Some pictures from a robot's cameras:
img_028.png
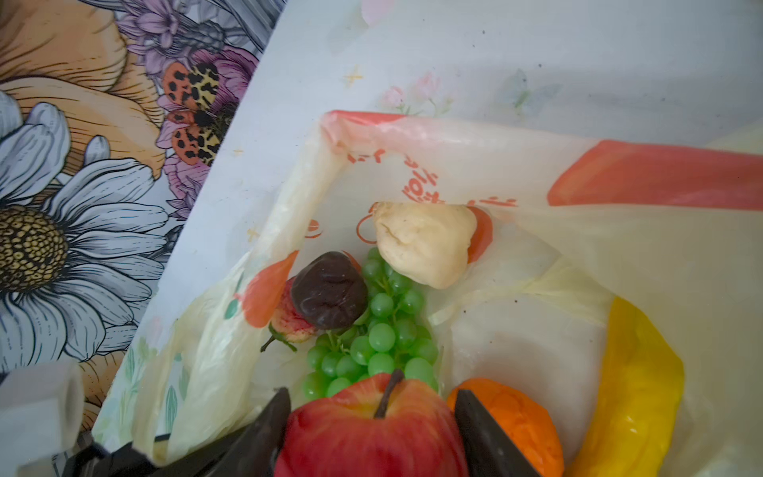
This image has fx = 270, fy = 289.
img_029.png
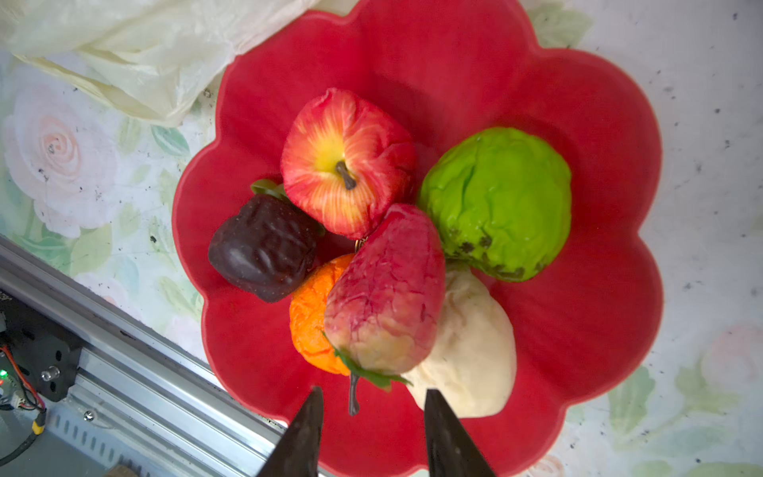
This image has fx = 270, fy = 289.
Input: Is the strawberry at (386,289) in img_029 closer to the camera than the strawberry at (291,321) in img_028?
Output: yes
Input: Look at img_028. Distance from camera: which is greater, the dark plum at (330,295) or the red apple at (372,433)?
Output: the dark plum
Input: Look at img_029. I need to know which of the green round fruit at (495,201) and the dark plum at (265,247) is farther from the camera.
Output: the dark plum
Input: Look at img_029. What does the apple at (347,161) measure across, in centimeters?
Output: approx. 5.9 centimetres
